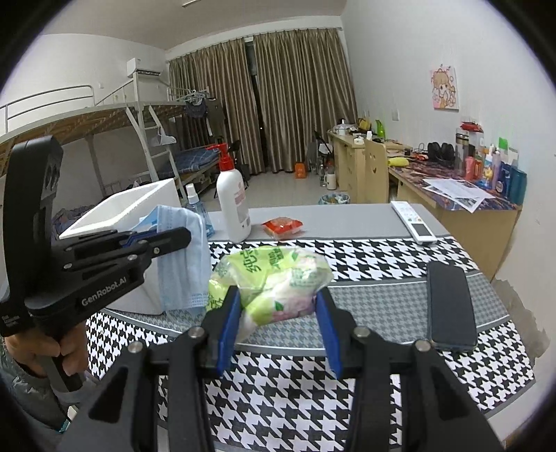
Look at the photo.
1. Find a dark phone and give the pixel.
450,306
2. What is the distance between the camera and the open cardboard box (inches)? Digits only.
Not visible.
